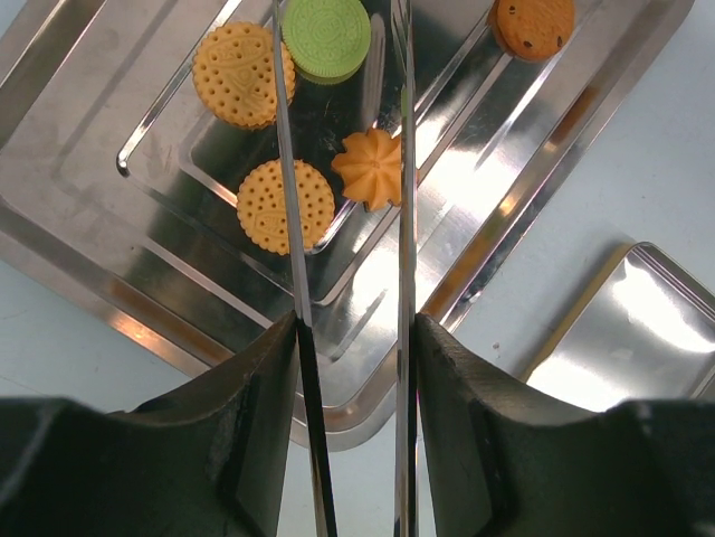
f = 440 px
nearer of point 201,501 and point 40,169 = Point 201,501
straight-line distance point 201,501 to point 253,162 = 18.9 cm
measured depth of point 89,253 = 22.1 cm
point 253,162 depth estimate = 22.6 cm
Euclidean distance point 430,87 to point 251,18 = 9.8 cm
depth at point 270,134 = 22.5 cm
